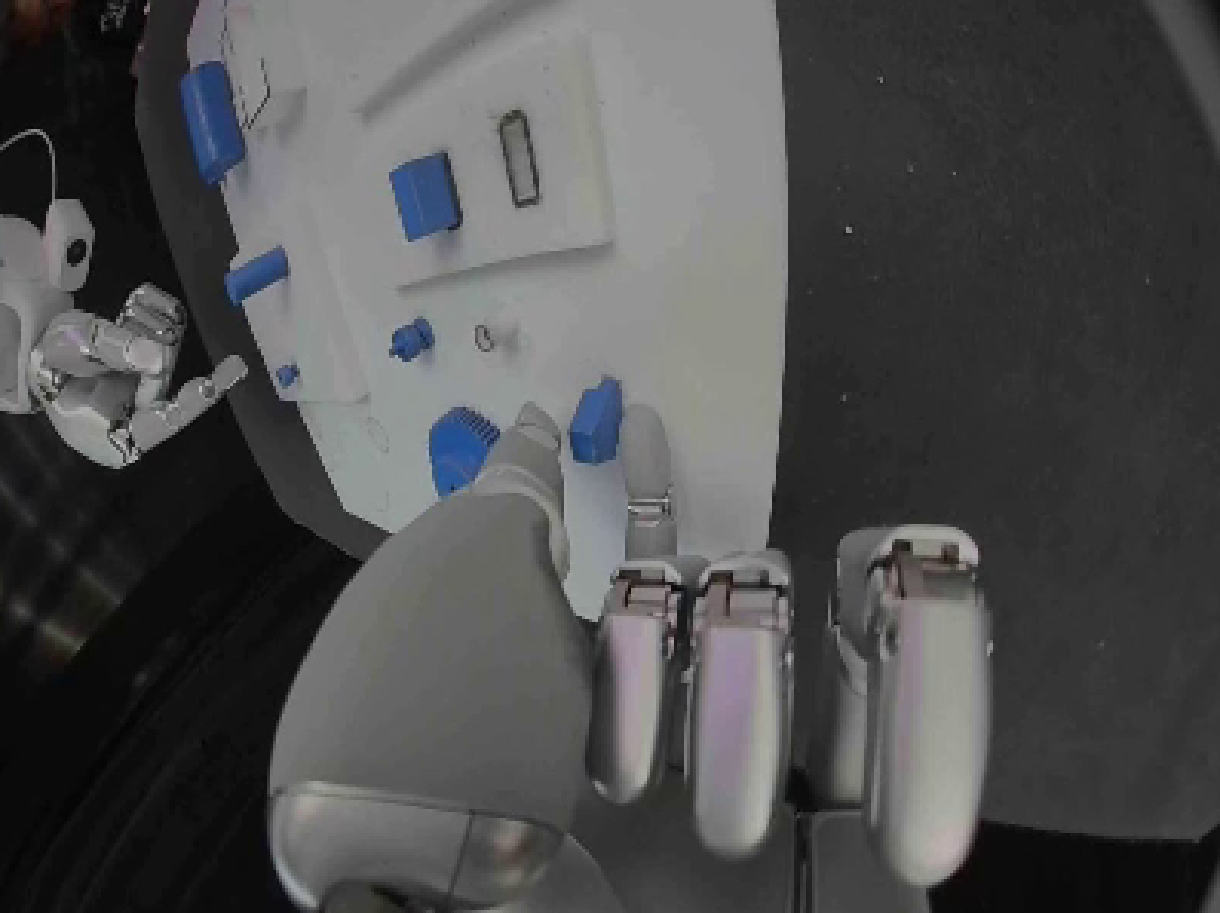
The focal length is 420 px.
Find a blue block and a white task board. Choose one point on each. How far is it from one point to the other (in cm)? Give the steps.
Blue block: pixel (427, 194), depth ≈ 12.1 cm
White task board: pixel (629, 84), depth ≈ 9.1 cm
Offset across the image ≈ 6.6 cm
Depth offset = 12.1 - 9.1 = 3.0 cm
Straight-line distance = √(offset across the image² + depth offset²) = √(6.6² + 3.0²) = 7.2 cm
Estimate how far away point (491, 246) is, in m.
0.136
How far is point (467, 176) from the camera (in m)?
0.124
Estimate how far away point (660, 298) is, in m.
0.124
